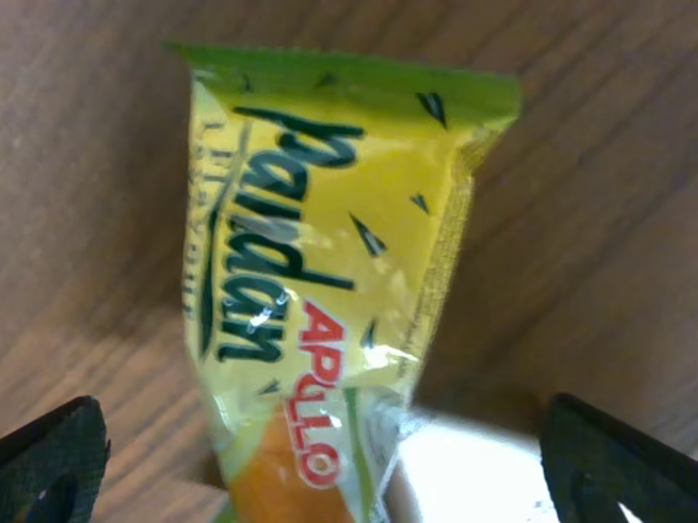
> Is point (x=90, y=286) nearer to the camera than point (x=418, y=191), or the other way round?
point (x=418, y=191)
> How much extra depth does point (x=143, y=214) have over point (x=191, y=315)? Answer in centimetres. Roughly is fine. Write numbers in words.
four centimetres
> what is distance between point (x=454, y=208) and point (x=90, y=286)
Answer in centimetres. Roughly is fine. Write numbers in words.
nine centimetres
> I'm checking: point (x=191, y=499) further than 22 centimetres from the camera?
no
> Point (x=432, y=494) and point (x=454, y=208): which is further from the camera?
point (x=432, y=494)
